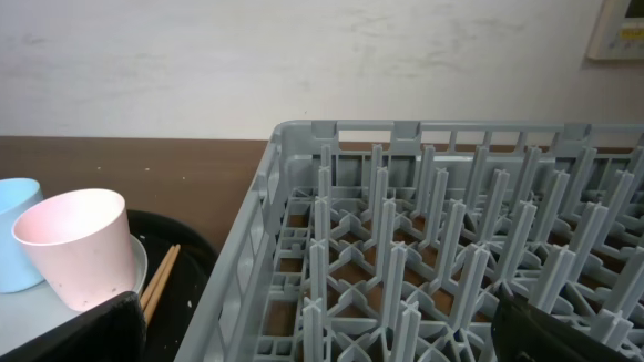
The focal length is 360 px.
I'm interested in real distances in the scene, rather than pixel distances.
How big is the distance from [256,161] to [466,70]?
1.175ft

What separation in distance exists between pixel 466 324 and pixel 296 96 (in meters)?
0.44

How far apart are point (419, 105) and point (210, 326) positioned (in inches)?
20.04

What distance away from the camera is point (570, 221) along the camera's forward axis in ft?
1.31

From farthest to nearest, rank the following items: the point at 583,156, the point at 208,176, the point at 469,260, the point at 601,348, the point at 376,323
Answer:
1. the point at 208,176
2. the point at 583,156
3. the point at 376,323
4. the point at 469,260
5. the point at 601,348

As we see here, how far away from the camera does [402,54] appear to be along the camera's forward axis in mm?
559

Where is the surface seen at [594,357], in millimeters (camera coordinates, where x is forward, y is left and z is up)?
(64, -48, -31)

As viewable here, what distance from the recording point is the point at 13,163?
0.58 m

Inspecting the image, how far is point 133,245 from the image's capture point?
367 mm

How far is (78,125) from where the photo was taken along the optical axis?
66.0 centimetres

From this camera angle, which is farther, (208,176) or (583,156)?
(208,176)

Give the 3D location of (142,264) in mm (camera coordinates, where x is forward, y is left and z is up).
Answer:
(345, 175, -81)

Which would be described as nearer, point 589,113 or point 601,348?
point 601,348

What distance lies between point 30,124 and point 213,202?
482mm

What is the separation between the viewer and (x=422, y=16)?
1.745 ft

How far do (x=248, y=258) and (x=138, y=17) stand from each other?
0.50m

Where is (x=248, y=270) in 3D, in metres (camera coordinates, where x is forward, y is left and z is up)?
(0.256, 0.052, -0.064)

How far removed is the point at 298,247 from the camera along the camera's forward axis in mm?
361

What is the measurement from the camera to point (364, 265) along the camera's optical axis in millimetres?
337

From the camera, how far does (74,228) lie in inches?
11.88

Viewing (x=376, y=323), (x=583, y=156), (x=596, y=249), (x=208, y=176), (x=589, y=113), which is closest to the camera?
(x=376, y=323)

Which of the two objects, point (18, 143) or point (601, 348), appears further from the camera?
point (18, 143)

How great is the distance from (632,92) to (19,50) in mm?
1007
